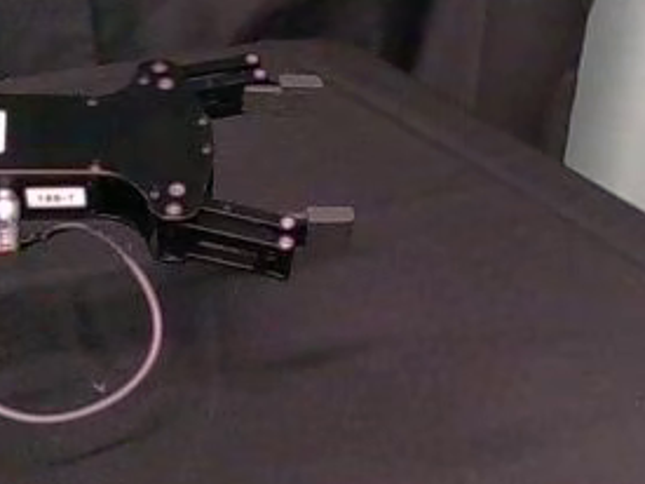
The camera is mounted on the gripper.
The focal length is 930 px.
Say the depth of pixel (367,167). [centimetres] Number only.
63.9
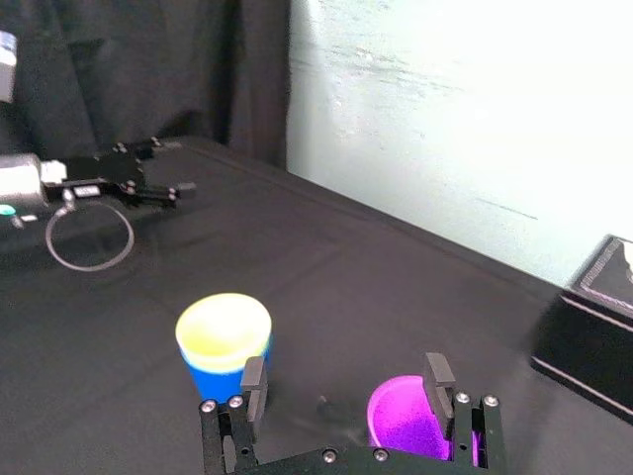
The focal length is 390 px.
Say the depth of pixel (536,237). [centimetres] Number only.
72.0
